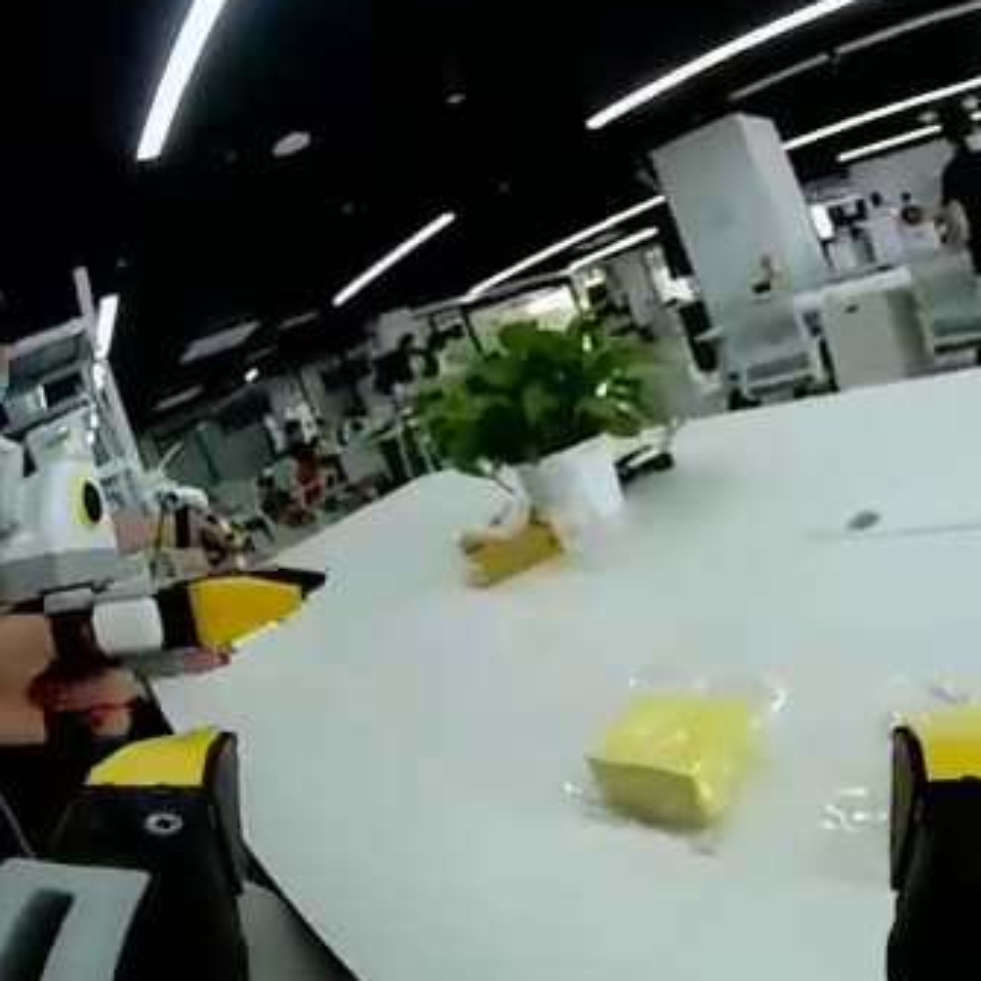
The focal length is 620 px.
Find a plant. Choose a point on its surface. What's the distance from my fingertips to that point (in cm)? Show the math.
Where the fingertips would meet: pixel (614, 719), depth ≈ 12.8 cm
Plant: pixel (537, 390), depth ≈ 82.4 cm
Forward = object depth - fingertip depth = 82.4 - 12.8 = 69.6 cm
Right of the fingertips ≈ -4.6 cm
Down from the fingertips ≈ -15.9 cm
Total distance = √(forward² + right² + down²) = √(69.6² + (-4.6)² + (-15.9)²) = 71.5 cm
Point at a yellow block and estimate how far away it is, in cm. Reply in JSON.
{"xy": [672, 756], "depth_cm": 33.2}
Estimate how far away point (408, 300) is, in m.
5.515
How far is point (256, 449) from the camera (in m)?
5.423
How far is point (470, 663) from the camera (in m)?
0.643
